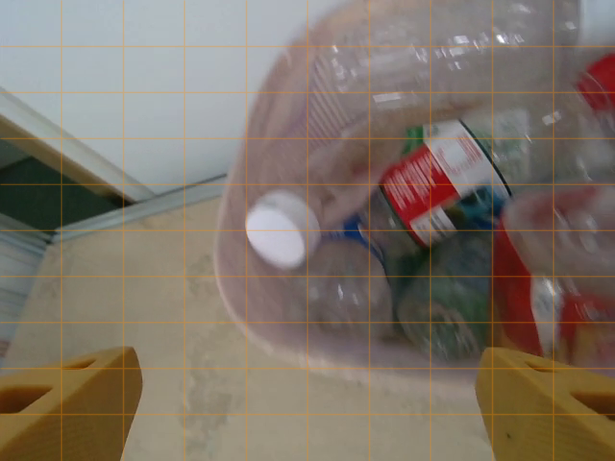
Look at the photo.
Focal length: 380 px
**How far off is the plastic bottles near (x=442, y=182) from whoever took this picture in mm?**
Its depth is about 234 millimeters.

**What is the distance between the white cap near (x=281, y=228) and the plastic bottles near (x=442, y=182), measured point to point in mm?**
Somewhere around 106 millimeters.

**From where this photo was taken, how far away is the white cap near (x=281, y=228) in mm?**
202 millimeters from the camera.

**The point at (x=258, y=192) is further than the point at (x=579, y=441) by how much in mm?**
My estimate is 190 millimeters.

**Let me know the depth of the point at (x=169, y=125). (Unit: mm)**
687 millimeters from the camera.

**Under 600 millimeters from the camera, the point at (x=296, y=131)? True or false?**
true

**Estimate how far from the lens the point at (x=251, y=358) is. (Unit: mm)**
Somewhere near 515 millimeters.

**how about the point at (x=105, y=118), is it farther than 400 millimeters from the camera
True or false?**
true

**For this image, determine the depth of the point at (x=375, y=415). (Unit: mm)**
417 millimeters.

